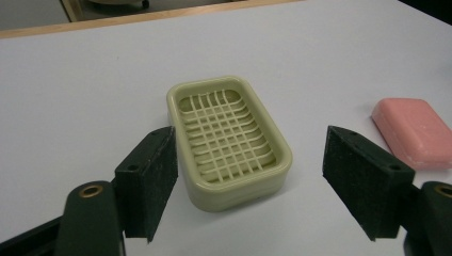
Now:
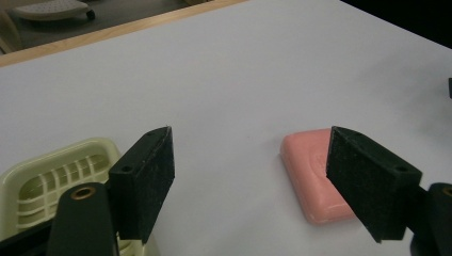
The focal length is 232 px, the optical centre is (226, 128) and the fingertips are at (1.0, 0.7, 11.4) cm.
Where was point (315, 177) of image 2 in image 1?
[412, 130]
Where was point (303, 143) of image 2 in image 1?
[398, 106]
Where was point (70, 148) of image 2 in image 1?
[211, 81]
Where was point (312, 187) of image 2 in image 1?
[411, 136]
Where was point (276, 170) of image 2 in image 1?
[368, 127]
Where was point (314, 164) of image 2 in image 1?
[411, 121]
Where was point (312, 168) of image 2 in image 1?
[409, 123]
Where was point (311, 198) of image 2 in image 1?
[410, 145]
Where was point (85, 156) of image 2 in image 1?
[222, 89]
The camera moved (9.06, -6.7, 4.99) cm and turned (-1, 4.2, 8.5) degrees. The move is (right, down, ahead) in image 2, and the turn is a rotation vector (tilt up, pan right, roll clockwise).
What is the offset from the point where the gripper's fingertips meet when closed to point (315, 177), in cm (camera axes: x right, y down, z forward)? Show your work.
Match in image 1: (412, 130)
Lens distortion: small
Without the rotation = (412, 130) rotated by (1, -4.2, -8.5) degrees = (384, 101)
Shift in y = 101 - 177 = -76 px
Pixels from centre = 101 - 128 = -27 px
Depth = (focal length * move down - pixels from centre * move ahead) / shift = (232 * (-6.7) - (-27) * 4.99) / (-76) = (-1554.4 - (-134.73)) / (-76) = -1419.67 / (-76) = 18.7 cm
Right of the camera = (x - centre x) * depth / focal length = (315 - 226) * 18.7 / 232 = 7.2 cm
Down from the camera = (y - centre y) * depth / focal length = (177 - 128) * 18.7 / 232 = 3.9 cm
Offset = (right, down, depth) - fingertips = (7.2, 3.9, 18.7) - (1.0, 0.7, 11.4) = (6.2, 3.2, 7.3) cm
Is that point where the fingertips would close? no
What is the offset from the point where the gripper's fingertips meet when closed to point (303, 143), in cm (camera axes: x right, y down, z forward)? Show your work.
Match in image 1: (398, 106)
Lens distortion: small
Without the rotation = (398, 106) rotated by (1, -4.2, -8.5) degrees = (368, 80)
Shift in x = 368 - 303 = 65 px
Pixels from centre = 368 - 226 = 142 px
Depth = (focal length * move right - pixels from centre * move ahead) / shift = (232 * 9.06 - 142 * 4.99) / 65 = (2101.92 - 708.58) / 65 = 1393.34 / 65 = 21.4 cm
Right of the camera = (x - centre x) * depth / focal length = (303 - 226) * 21.4 / 232 = 7.1 cm
Down from the camera = (y - centre y) * depth / focal length = (143 - 128) * 21.4 / 232 = 1.4 cm
Offset = (right, down, depth) - fingertips = (7.1, 1.4, 21.4) - (1.0, 0.7, 11.4) = (6.1, 0.7, 10.0) cm
Is that point where the fingertips would close? no
